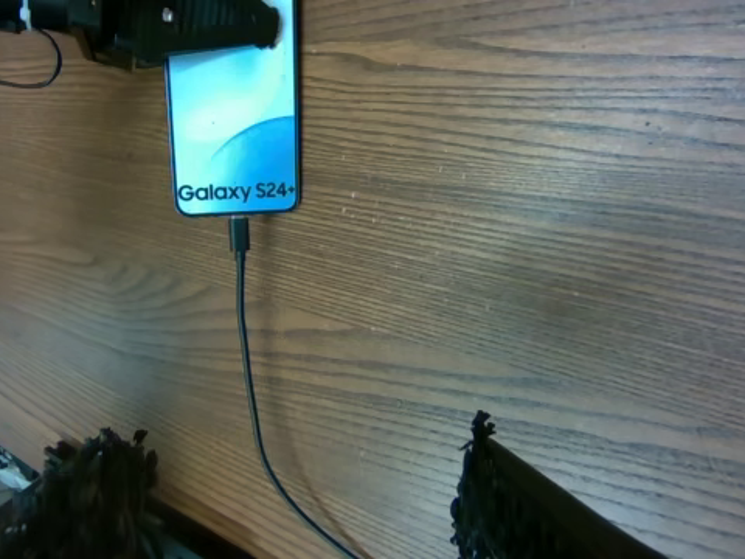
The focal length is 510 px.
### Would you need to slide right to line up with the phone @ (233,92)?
no

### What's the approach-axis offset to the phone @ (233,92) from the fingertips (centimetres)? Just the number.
23.9

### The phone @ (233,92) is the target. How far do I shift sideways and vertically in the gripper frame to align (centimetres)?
4.4 left, 4.7 up

